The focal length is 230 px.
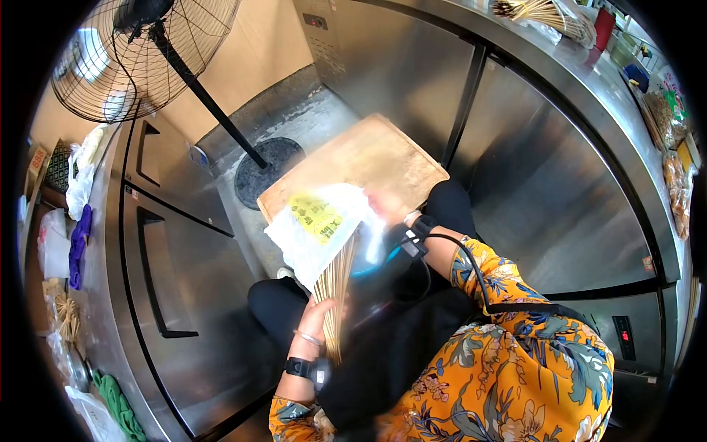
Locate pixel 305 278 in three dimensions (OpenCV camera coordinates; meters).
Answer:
(-0.121, 0.111, 0.461)

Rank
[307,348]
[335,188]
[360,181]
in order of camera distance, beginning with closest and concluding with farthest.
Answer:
1. [307,348]
2. [335,188]
3. [360,181]

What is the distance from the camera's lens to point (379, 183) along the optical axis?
24.59 inches

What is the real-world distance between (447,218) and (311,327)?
0.38 meters

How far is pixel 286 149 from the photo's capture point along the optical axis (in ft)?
3.65

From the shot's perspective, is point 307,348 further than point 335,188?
No

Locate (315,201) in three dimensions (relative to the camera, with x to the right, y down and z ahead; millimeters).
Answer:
(-105, -54, 493)

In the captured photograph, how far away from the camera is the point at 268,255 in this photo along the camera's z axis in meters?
1.03

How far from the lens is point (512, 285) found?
0.24 metres

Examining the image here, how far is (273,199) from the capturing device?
650 mm

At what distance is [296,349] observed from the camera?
14.74 inches

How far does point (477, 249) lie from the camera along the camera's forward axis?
32.6cm

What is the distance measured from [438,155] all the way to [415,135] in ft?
0.43

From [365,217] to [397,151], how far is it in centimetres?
28.6

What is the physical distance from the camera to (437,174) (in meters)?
0.61

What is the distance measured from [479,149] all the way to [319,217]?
49.9 centimetres

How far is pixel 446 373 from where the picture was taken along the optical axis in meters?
0.18

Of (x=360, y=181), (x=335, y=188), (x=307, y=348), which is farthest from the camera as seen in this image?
(x=360, y=181)

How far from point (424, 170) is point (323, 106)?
3.123 feet

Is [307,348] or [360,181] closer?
[307,348]

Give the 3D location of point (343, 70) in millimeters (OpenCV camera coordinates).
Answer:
(-87, -701, 840)

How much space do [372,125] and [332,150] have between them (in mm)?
152
